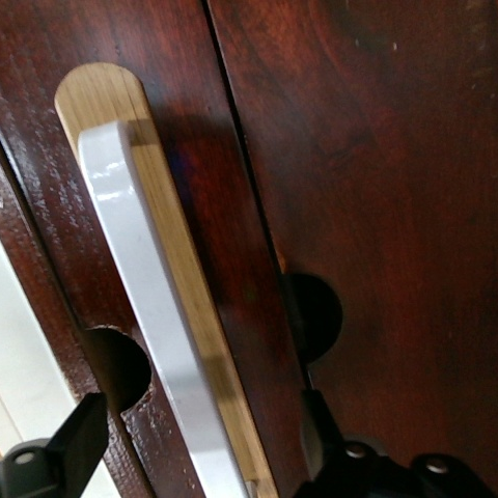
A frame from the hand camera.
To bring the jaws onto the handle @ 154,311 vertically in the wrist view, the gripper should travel 4.1cm up.
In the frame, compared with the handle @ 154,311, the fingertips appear lower.
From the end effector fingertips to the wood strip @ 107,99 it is 11.2cm.
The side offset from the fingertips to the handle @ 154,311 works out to 1.1cm left.
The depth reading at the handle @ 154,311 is 12.5cm.
